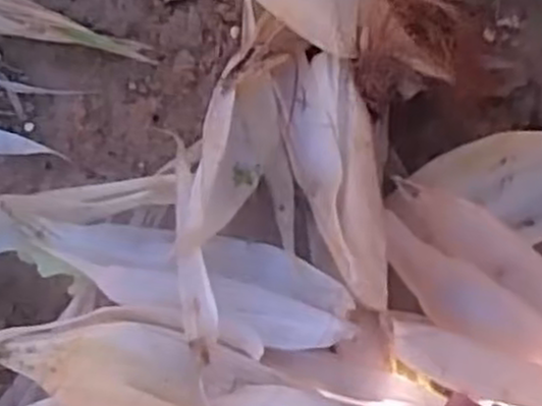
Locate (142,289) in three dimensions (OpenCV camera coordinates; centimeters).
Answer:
(-8.2, 5.5, 50.5)

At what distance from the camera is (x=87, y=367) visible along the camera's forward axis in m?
0.466

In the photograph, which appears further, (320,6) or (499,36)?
(499,36)

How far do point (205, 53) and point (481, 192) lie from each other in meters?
0.222

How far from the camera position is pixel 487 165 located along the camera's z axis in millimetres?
568

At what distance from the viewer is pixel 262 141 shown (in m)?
0.540

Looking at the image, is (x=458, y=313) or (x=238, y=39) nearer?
(x=458, y=313)

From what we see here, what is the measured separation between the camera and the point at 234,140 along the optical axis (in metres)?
0.530

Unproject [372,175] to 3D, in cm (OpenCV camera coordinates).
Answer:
(6.6, -1.8, 52.5)

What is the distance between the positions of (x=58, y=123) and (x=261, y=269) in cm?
17.8

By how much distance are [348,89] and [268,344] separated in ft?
0.577

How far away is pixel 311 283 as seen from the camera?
1.737 feet

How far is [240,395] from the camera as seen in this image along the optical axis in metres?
0.489

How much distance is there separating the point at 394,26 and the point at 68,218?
0.807ft

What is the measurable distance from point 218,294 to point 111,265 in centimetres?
7.1

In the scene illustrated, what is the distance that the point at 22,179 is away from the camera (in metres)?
0.546

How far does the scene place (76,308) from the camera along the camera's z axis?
52.4 centimetres

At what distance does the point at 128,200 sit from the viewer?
526mm

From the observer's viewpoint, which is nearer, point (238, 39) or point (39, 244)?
point (39, 244)

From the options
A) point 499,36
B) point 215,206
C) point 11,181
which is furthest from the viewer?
point 499,36

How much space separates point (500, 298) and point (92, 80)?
0.319 m

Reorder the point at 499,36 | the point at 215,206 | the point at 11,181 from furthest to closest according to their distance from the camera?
the point at 499,36 > the point at 11,181 > the point at 215,206

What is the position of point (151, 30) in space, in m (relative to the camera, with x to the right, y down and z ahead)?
(-0.088, -0.128, 0.587)
